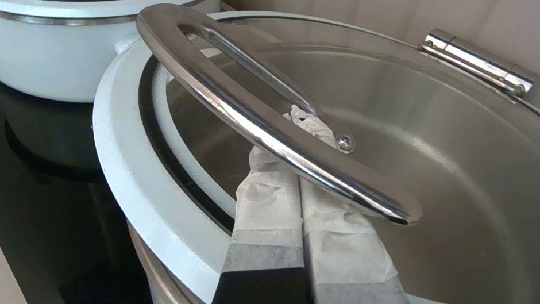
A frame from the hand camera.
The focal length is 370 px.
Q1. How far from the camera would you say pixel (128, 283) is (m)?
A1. 0.288 meters

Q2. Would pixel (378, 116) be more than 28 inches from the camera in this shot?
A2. No

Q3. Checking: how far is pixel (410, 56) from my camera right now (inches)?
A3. 13.7 inches

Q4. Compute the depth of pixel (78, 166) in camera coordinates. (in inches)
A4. 14.4 inches

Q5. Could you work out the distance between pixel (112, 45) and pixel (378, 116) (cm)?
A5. 28.4 centimeters

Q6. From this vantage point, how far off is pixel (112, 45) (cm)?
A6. 38.5 centimeters

